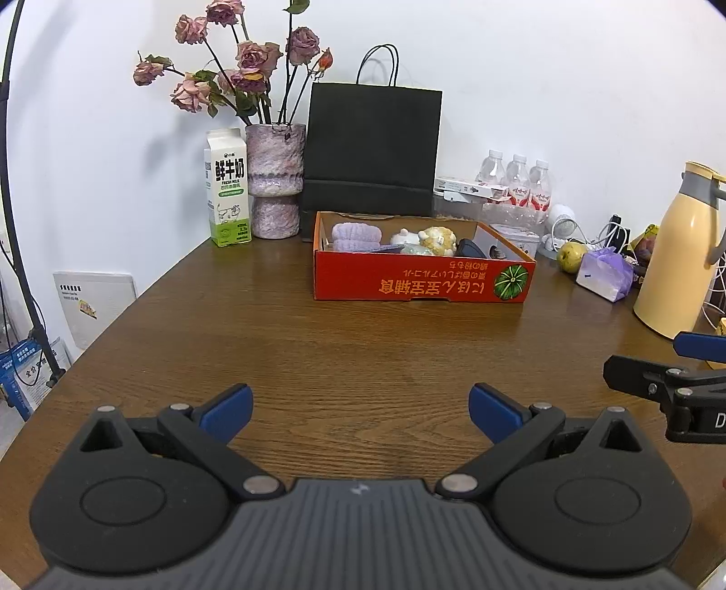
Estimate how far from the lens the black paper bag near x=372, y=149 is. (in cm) Around 59.6 cm
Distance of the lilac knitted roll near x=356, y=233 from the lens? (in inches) Around 20.5 in
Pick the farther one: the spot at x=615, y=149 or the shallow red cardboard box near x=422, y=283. The spot at x=615, y=149
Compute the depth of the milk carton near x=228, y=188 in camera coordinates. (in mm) Around 587 mm
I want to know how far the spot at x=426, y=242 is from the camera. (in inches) Around 20.0 in
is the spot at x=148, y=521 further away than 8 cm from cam No
